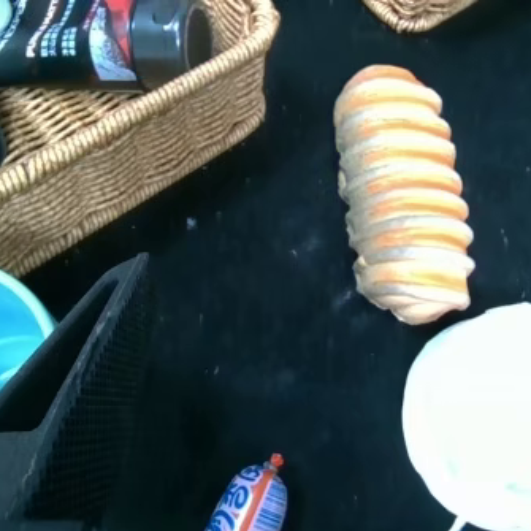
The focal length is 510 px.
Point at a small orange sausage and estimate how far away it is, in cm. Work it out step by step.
Location: (246, 515)
Edge pixels: (220, 503), (282, 525)
Apparent span = √((282 − 220)² + (525 − 503)²) = 66 px
True span ≈ 2.7 cm
Depth = focal length × true span ÷ apparent span = 510 × 2.7 ÷ 66 = 20.9 cm
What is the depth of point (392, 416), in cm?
24.9
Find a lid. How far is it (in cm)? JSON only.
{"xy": [503, 420], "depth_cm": 24.6}
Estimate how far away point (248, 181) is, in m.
0.284
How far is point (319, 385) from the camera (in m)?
0.250
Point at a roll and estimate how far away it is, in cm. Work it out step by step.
Location: (404, 189)
Edge pixels: (346, 204), (461, 183)
Apparent span = √((461 − 346)² + (204 − 183)²) = 117 px
True span ≈ 5.9 cm
Depth = focal length × true span ÷ apparent span = 510 × 5.9 ÷ 117 = 25.7 cm
